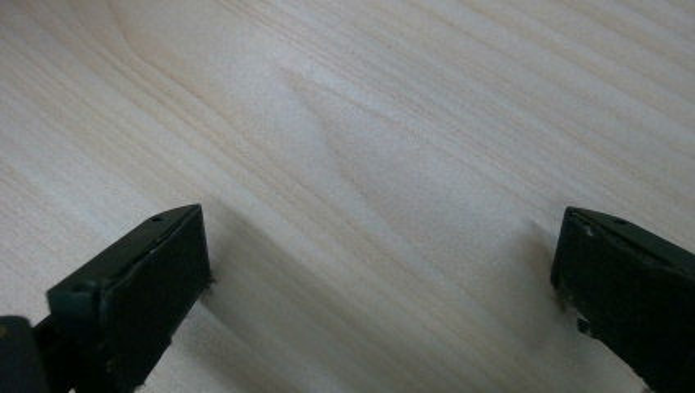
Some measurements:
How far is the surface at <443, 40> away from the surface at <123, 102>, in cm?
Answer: 10.0
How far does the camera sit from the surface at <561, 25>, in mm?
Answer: 111
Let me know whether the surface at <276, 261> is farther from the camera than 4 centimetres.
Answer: yes
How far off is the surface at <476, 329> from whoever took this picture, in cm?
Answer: 9.4
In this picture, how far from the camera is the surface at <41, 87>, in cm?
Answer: 10.9
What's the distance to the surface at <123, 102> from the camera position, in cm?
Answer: 10.8
